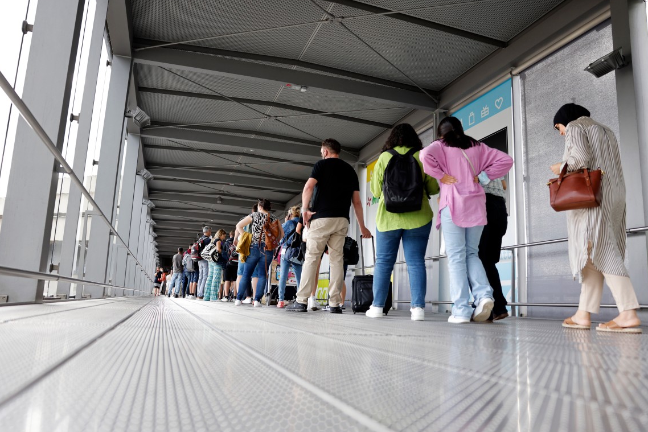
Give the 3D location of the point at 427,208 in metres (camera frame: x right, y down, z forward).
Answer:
(0.81, -0.06, 3.81)

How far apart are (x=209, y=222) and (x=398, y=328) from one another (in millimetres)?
20394

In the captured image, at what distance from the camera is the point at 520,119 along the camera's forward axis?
23.2ft

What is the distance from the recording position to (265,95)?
9137mm

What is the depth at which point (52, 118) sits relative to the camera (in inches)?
160

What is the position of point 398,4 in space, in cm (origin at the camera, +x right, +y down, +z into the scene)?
(100, -284, 650)

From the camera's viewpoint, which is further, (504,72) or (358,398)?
(504,72)

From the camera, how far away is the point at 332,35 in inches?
283

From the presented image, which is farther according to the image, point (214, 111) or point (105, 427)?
point (214, 111)

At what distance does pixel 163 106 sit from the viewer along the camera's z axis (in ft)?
32.4

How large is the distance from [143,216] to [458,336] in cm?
1664

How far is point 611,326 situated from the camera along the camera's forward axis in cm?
257

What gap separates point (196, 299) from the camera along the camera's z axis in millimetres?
10887

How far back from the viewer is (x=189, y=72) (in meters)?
8.36

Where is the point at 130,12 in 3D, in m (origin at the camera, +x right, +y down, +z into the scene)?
(-2.76, -2.90, 6.79)

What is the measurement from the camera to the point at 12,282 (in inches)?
135

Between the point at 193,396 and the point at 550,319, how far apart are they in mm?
5986

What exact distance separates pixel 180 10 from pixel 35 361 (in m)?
6.86

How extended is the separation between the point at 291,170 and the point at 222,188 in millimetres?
3346

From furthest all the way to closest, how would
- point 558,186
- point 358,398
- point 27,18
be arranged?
point 27,18, point 558,186, point 358,398

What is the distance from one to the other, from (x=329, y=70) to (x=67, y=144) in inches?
175

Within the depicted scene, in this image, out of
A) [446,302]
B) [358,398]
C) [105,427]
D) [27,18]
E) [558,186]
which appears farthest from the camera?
[446,302]
